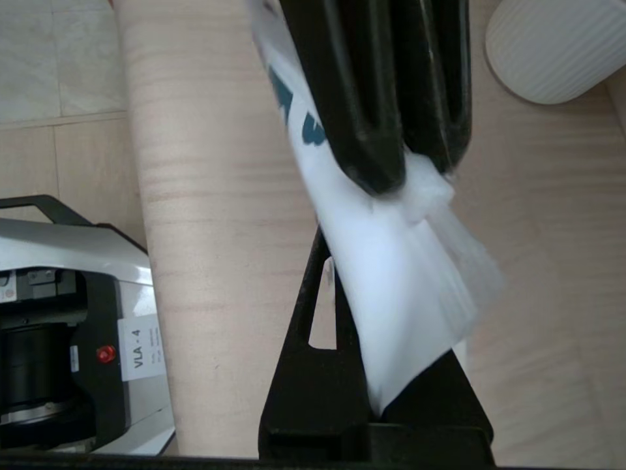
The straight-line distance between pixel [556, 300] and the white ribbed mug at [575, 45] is 164 mm.
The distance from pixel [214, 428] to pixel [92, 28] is 1336 mm.
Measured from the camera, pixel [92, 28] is 1210 mm away.
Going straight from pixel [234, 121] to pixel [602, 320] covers 282 mm.
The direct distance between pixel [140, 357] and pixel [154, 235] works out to 548 mm.
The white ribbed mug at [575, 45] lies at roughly 261 mm from the camera.
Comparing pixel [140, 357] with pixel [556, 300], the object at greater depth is pixel [140, 357].
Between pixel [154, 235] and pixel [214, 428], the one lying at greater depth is pixel [154, 235].
